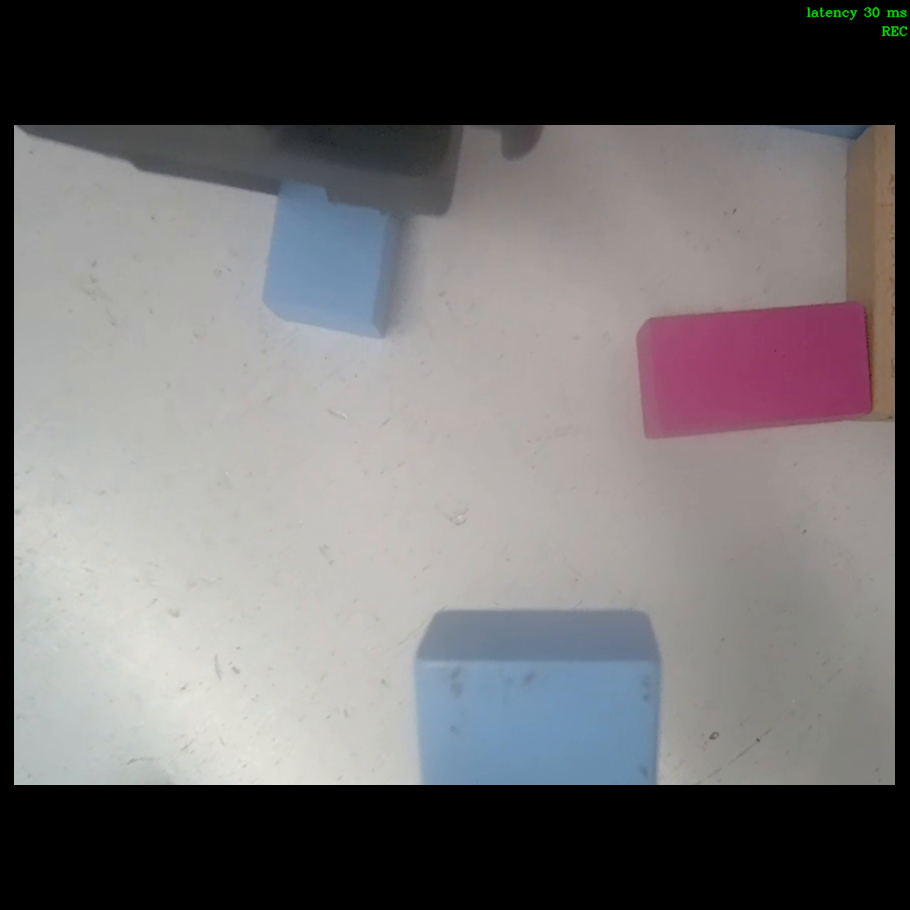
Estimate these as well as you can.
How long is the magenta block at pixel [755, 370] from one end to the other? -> I'd put the magenta block at pixel [755, 370] at 6.0 centimeters.
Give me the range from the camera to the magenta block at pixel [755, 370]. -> Roughly 16.7 centimeters from the viewpoint.
